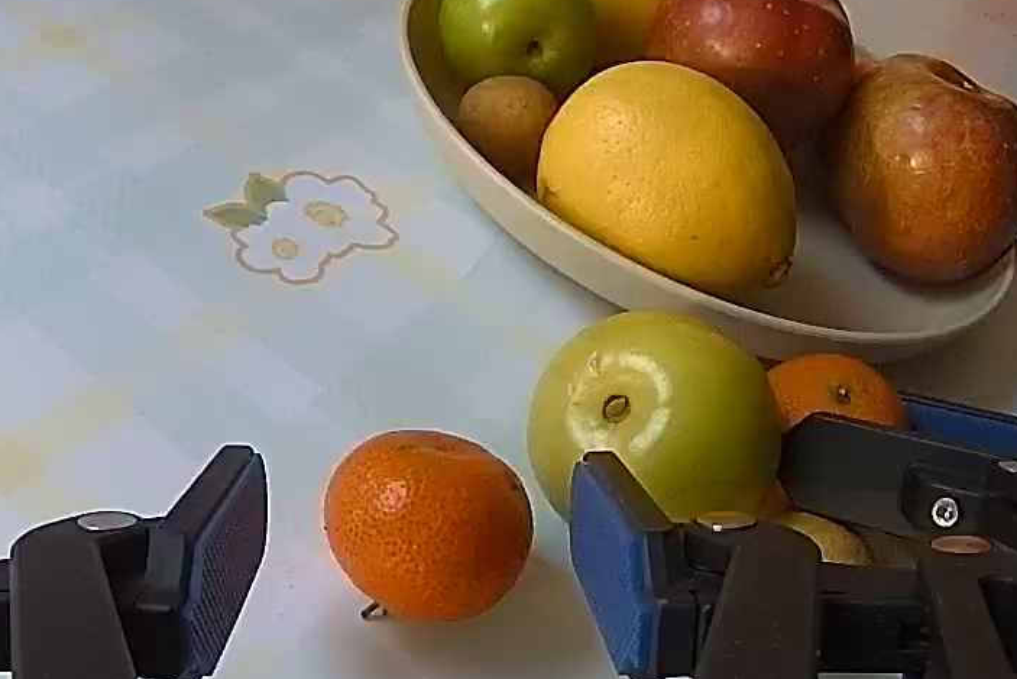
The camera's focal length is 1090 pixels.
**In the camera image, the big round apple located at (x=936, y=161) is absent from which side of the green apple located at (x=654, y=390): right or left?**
Left.

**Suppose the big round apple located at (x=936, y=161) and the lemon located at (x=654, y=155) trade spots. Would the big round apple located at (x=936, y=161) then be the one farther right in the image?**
No.

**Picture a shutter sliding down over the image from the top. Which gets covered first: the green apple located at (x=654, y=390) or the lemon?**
The lemon.

